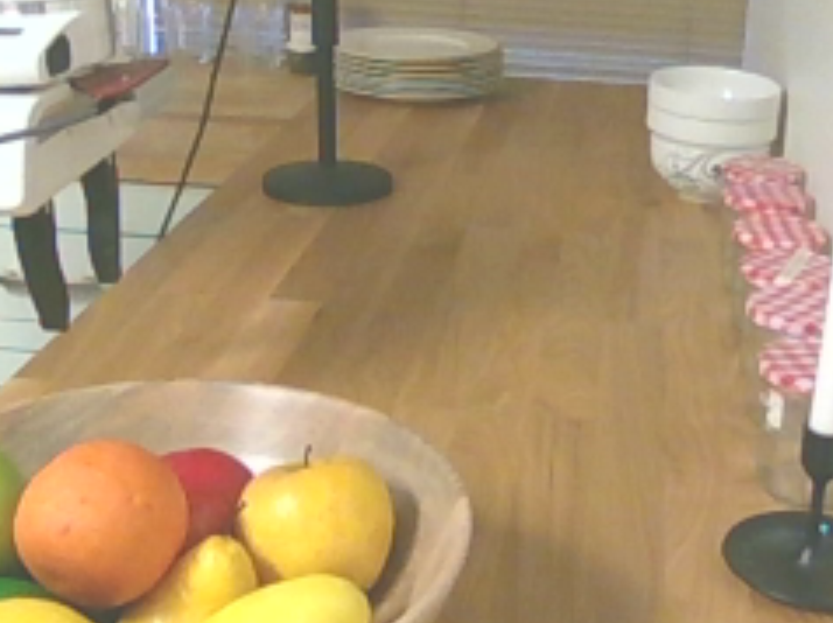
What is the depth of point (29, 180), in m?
0.849
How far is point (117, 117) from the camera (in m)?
0.981
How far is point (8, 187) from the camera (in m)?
0.838
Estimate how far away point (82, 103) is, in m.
0.929
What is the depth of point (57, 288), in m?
0.912
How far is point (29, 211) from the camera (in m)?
0.880
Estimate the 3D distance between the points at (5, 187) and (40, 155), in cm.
3.5
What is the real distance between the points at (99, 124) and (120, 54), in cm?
6.2
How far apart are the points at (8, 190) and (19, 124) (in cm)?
4.2
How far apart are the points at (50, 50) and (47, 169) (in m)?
0.079
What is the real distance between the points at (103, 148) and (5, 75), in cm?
13.7
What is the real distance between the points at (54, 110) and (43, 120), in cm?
1.7
